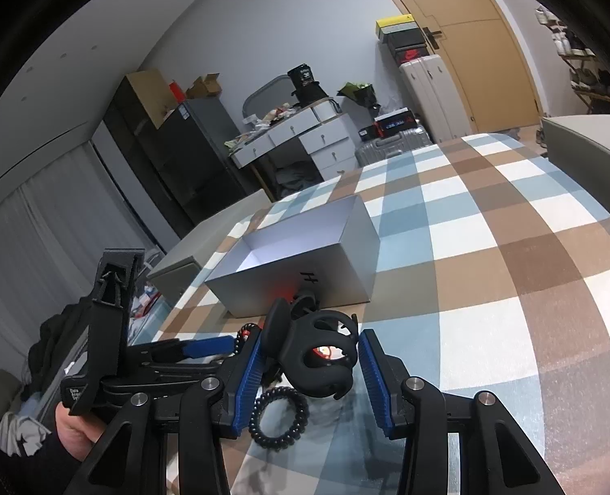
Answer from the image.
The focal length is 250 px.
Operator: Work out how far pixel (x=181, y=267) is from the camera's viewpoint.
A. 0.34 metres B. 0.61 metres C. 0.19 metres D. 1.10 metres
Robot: B
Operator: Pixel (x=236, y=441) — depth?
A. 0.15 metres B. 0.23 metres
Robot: A
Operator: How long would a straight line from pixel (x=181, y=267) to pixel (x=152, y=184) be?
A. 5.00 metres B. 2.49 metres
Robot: B
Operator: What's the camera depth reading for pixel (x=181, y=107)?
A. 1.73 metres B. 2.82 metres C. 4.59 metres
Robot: A
